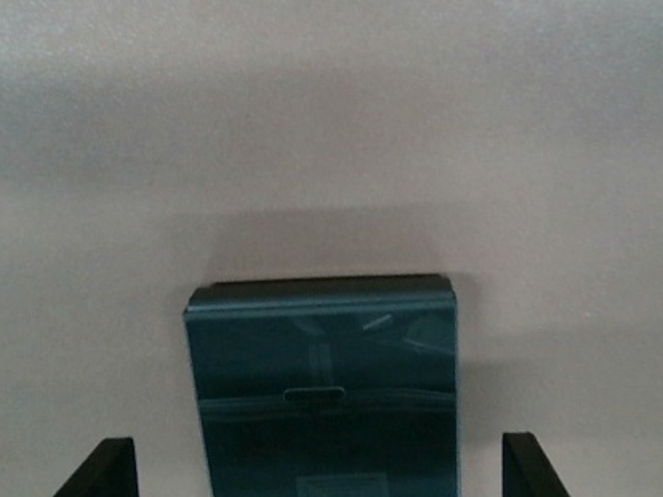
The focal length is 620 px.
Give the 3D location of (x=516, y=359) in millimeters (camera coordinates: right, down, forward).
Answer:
(54, 32, 179)

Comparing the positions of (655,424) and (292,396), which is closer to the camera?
(292,396)

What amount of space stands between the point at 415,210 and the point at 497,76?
0.134 feet

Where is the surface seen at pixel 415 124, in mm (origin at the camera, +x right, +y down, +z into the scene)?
(22, -32, 160)

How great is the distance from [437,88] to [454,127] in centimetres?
1.1

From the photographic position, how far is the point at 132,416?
0.629ft

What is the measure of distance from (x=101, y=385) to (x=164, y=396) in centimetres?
1.9

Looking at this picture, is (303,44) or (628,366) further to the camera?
(628,366)

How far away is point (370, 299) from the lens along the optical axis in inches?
6.02

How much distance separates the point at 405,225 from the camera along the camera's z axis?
169 mm

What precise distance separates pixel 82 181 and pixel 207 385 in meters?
0.07

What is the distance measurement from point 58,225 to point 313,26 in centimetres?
8.9

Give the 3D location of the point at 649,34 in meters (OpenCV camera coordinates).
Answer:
(0.080, -0.053, 0.148)

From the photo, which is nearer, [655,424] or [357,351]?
[357,351]

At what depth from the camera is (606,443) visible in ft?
0.61

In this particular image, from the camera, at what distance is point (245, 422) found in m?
0.16

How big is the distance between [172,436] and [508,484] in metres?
0.10

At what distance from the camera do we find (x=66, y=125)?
0.17 metres

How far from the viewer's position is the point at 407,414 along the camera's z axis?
16.1cm

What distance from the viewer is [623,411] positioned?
7.16 inches

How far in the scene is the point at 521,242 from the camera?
168 millimetres
